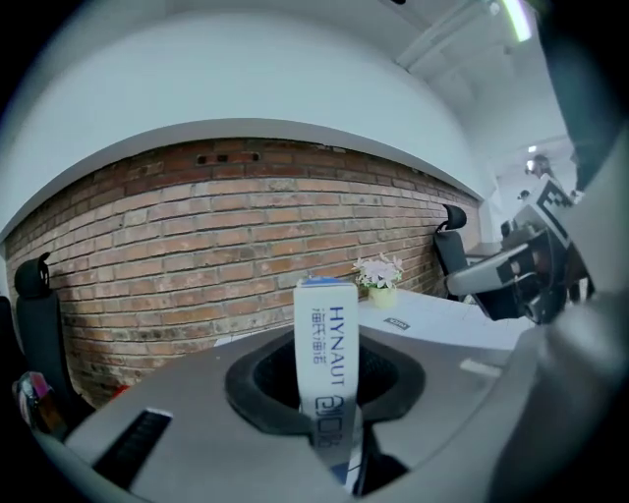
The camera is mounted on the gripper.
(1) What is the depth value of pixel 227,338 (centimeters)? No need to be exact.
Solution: 42 centimeters
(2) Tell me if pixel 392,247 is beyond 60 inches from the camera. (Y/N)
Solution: N
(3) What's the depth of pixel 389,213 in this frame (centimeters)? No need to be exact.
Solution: 72 centimeters
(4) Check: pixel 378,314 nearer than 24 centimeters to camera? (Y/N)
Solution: N
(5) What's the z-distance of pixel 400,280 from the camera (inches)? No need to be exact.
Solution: 29 inches
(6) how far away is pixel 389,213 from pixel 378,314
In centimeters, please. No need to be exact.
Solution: 51 centimeters
